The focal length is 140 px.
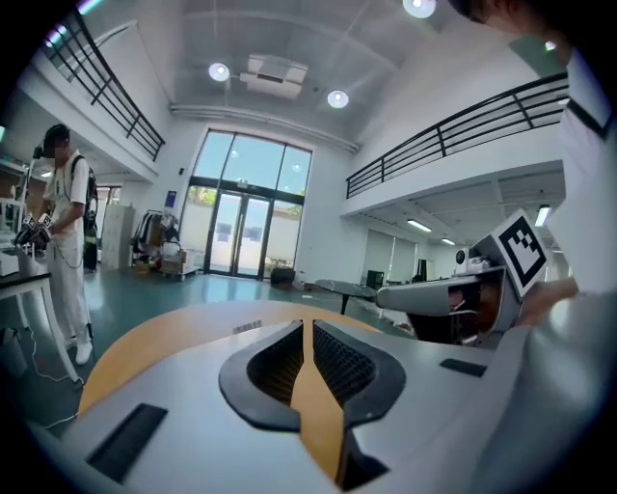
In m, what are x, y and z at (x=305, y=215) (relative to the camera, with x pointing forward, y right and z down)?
(3.838, -0.005, -0.957)

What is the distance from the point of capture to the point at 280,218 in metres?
3.894

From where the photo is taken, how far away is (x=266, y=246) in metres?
3.829

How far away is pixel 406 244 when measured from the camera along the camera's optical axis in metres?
5.092

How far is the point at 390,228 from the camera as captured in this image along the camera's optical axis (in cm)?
480.3

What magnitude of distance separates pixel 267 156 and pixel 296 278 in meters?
3.472

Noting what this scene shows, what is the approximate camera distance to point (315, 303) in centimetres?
288.3

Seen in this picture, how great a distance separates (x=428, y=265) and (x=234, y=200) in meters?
7.221

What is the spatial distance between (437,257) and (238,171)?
7.684 m

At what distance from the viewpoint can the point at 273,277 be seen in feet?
11.309

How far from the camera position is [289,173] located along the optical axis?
3.853m

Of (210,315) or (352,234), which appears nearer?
(210,315)

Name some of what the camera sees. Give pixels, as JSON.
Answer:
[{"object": "person", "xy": [67, 223]}]

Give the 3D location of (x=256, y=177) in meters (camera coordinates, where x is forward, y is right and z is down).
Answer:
(3.608, -1.310, -2.019)

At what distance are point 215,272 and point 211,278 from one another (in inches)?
14.16

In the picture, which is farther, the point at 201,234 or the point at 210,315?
the point at 201,234

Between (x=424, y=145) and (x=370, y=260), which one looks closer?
(x=424, y=145)

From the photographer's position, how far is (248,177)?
3539 millimetres
